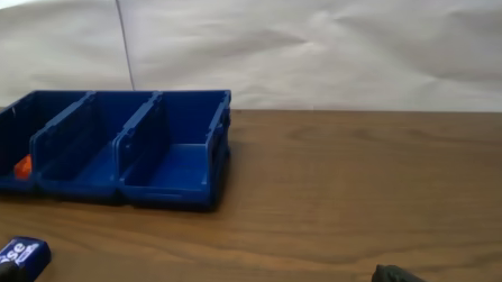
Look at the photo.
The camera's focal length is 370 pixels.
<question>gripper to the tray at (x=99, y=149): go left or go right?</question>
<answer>left</answer>
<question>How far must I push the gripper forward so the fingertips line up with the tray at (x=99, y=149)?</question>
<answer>0.38 m</answer>
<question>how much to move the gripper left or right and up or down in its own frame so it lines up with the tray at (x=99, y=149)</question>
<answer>left 0.15 m, down 0.16 m</answer>
